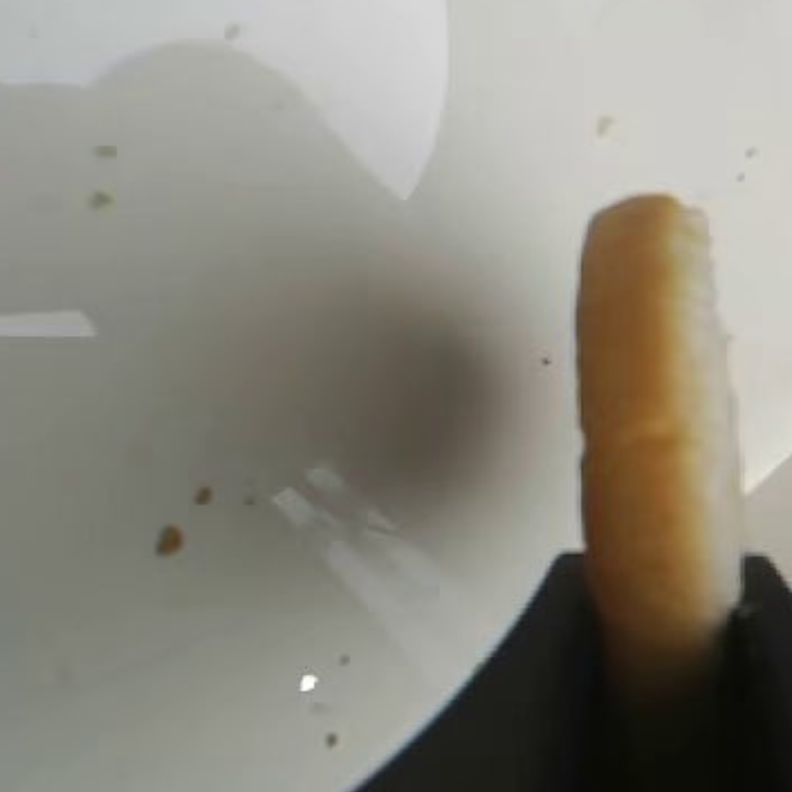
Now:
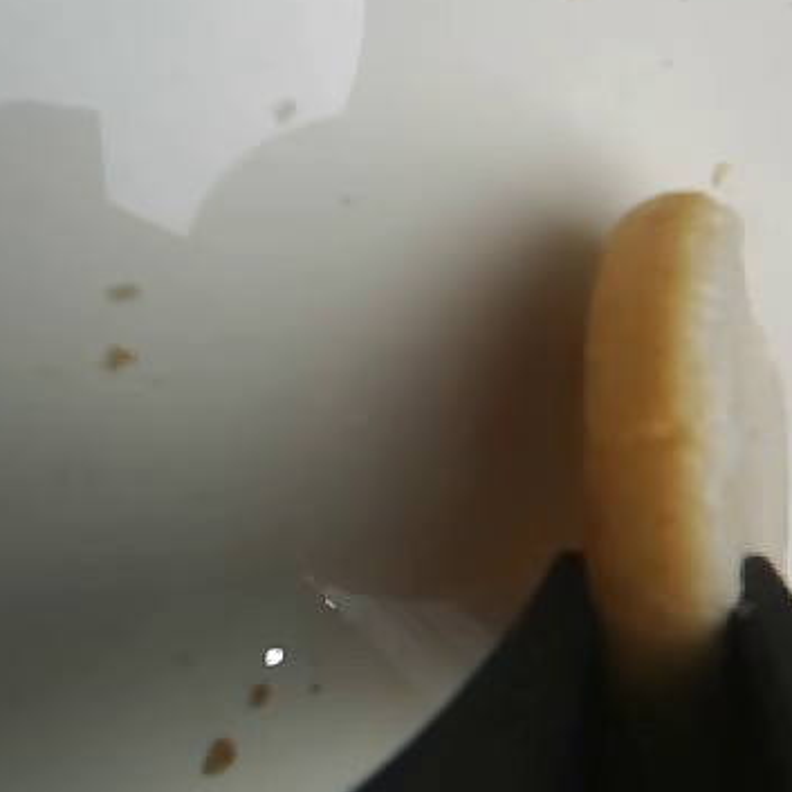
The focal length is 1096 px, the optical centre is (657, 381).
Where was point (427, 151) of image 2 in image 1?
[344, 78]
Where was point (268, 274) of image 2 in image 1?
[215, 157]
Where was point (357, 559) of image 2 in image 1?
[286, 401]
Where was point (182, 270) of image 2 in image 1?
[149, 145]
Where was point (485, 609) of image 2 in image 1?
[399, 468]
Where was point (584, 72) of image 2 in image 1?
[478, 31]
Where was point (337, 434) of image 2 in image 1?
[269, 293]
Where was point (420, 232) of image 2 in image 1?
[339, 141]
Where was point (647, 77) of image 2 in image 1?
[534, 41]
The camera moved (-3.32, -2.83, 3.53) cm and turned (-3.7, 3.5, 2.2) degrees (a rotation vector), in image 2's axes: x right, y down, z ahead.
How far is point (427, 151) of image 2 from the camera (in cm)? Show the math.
In image 1: (344, 78)
Lens distortion: small
Corrected for the turn = (344, 78) rotated by (3.7, -3.5, -2.2) degrees = (250, 7)
Shift in x = 250 - 427 = -177 px
Pixels from centre = 250 - 657 = -407 px
Depth = (focal length · move right - pixels from centre · move ahead) / shift = (1096 · (-3.32) - (-407) · 3.53) / (-177) = (-3638.72 - (-1436.71)) / (-177) = -2202.01 / (-177) = 12.4 cm
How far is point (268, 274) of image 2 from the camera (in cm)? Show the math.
In image 1: (215, 157)
Lens distortion: small
Corrected for the turn = (215, 157) rotated by (3.7, -3.5, -2.2) degrees = (117, 94)
Shift in y = 94 - 274 = -180 px
Pixels from centre = 94 - 381 = -287 px
Depth = (focal length · move down - pixels from centre · move ahead) / shift = (1096 · (-2.83) - (-287) · 3.53) / (-180) = (-3101.68 - (-1013.11)) / (-180) = -2088.57 / (-180) = 11.6 cm
